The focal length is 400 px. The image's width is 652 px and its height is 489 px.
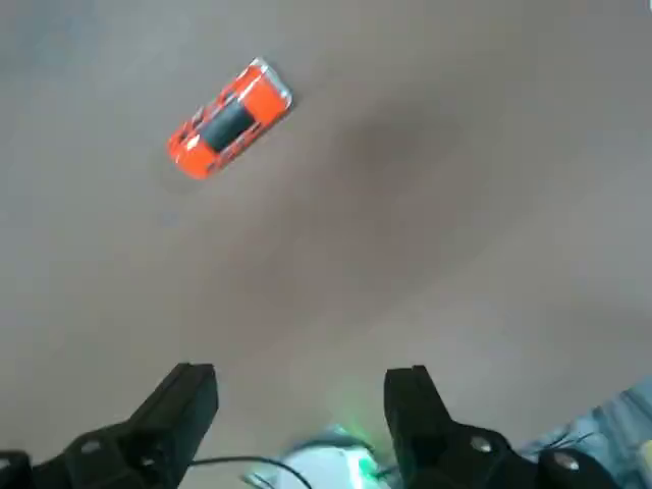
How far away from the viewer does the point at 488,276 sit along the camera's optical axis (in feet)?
1.710

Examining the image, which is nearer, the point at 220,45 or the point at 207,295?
the point at 220,45

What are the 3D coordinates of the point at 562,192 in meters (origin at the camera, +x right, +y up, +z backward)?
(0.284, 0.069, -0.475)

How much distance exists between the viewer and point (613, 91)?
42.4cm

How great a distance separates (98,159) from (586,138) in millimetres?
533

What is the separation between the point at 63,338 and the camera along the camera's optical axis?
494 millimetres

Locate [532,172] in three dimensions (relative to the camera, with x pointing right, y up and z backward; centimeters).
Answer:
(23.9, 8.9, -46.0)

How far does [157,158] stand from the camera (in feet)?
1.334

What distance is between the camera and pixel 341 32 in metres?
0.372

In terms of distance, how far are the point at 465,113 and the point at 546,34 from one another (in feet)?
0.344

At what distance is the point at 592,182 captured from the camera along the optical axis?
1.552ft

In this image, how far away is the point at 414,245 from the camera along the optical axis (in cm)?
48.7

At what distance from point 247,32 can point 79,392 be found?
0.510 meters

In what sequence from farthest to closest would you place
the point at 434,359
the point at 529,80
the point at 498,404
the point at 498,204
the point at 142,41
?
the point at 498,404 > the point at 434,359 > the point at 498,204 > the point at 529,80 > the point at 142,41

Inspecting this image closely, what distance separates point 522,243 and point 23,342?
0.643m

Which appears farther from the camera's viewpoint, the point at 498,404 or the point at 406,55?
the point at 498,404

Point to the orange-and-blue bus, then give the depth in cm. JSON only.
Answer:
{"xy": [231, 119], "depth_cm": 34.8}

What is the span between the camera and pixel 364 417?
0.622 m
